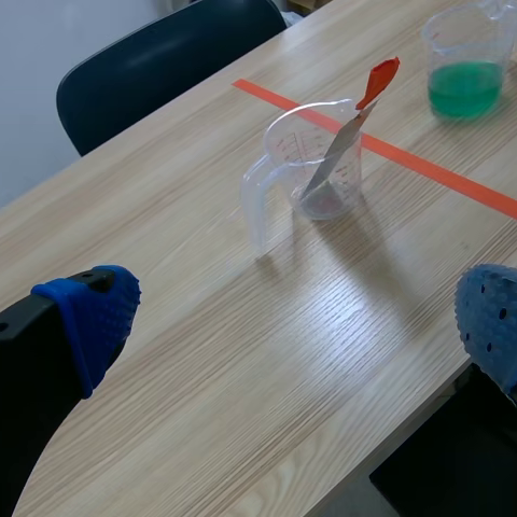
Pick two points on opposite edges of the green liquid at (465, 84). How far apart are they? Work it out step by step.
Physical span ≈ 5.9 cm
Edge pixels: (465, 63), (465, 117)
Span in pixels = 117 - 63 = 54 px
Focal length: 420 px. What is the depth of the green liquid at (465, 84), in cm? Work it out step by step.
Depth = focal length · physical span / span in pixels = 420 · 5.9 / 54 = 45.9 cm
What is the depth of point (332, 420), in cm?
30.6
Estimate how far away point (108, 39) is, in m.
1.379
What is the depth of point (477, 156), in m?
0.427
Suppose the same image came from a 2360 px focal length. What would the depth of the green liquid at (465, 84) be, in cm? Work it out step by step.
Depth = focal length · physical span / span in pixels = 2360 · 5.9 / 54 = 257.9 cm
